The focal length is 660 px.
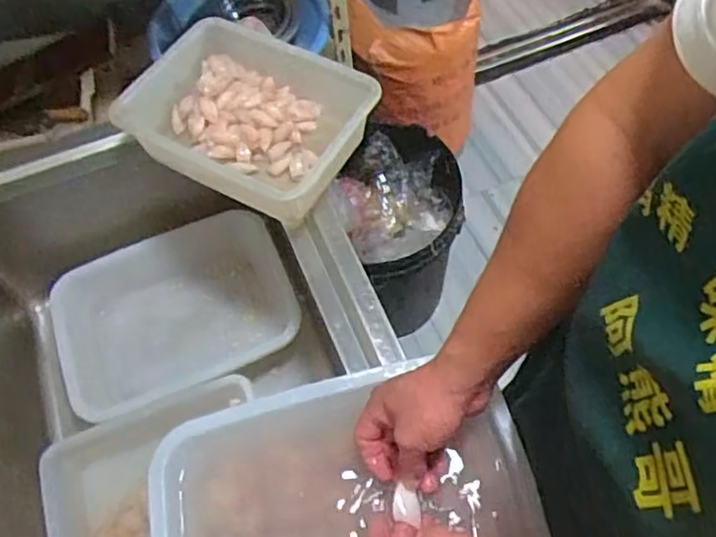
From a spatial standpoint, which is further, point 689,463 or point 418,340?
point 418,340

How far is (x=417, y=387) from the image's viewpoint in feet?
1.800

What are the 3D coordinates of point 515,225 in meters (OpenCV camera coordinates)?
(0.112, -0.030, 0.463)

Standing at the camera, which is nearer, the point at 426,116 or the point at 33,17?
the point at 33,17

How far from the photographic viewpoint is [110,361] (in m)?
0.992

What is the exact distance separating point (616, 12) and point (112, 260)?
163.8 cm

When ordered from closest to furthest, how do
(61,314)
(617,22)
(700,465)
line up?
(700,465), (61,314), (617,22)

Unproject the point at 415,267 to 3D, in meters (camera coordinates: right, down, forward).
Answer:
(0.109, -0.002, 1.234)

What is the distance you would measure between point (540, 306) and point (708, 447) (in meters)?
0.186

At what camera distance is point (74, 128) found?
109.2 centimetres

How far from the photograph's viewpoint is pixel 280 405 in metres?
0.633

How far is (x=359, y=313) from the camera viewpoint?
2.511 ft

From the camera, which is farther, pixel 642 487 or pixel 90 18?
pixel 90 18

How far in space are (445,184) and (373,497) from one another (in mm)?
821

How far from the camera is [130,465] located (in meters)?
0.895

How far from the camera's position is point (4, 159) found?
3.536ft

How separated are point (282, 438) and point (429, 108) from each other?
99.5cm

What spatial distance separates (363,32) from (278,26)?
17.4cm

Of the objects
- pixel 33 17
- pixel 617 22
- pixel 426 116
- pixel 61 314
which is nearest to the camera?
pixel 61 314

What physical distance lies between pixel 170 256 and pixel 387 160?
469mm

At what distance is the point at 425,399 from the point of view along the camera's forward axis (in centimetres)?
54.5

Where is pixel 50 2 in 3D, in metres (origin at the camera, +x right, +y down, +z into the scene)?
(-0.534, -0.462, 1.145)

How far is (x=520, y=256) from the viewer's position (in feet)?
1.508
